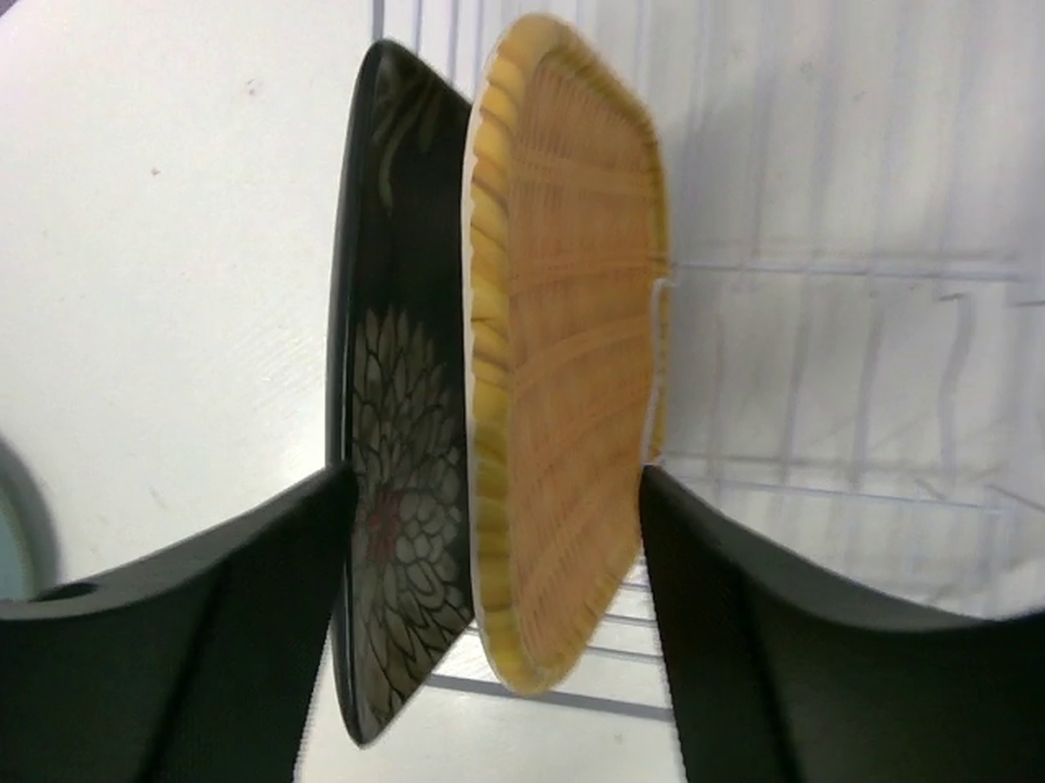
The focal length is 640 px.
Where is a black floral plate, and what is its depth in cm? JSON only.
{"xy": [418, 604], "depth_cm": 20.6}
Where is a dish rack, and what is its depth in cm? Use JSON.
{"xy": [854, 150], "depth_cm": 31.3}
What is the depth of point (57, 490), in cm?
43.1
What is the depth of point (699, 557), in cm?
9.3
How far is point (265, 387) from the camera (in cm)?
39.2
